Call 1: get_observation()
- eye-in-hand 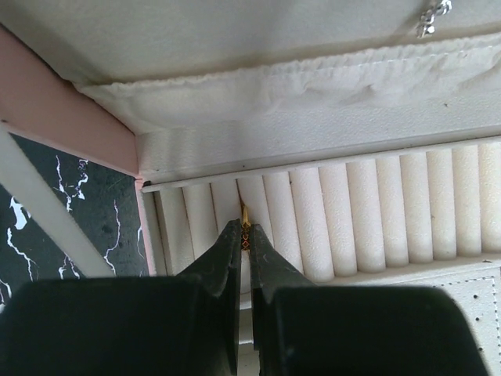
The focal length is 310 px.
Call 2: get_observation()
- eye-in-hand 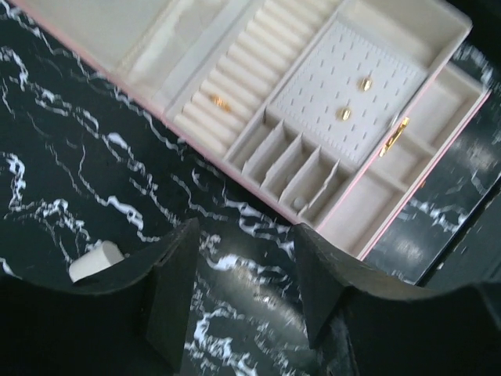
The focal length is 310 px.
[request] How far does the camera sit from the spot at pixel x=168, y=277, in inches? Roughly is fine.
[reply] 4 inches
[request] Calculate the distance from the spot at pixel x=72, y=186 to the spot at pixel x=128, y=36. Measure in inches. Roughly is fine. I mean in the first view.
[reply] 7 inches
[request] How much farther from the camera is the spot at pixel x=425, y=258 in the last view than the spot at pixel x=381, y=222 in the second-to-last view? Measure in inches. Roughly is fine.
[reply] 7 inches
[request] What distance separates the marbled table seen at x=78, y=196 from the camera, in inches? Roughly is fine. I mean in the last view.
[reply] 14 inches
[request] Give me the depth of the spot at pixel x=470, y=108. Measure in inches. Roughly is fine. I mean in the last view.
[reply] 12 inches
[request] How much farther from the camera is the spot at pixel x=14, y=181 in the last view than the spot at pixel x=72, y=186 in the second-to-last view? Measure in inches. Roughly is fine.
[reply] 6 inches
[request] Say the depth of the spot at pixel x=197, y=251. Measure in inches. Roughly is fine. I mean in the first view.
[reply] 6 inches
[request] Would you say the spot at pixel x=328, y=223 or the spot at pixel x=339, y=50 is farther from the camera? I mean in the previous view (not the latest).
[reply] the spot at pixel x=328, y=223
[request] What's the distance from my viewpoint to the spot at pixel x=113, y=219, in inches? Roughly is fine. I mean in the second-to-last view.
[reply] 8 inches
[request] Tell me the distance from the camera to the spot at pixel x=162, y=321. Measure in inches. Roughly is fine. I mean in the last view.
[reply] 3 inches
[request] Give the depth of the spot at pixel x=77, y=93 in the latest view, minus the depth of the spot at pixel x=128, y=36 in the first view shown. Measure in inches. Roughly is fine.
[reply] 11 inches
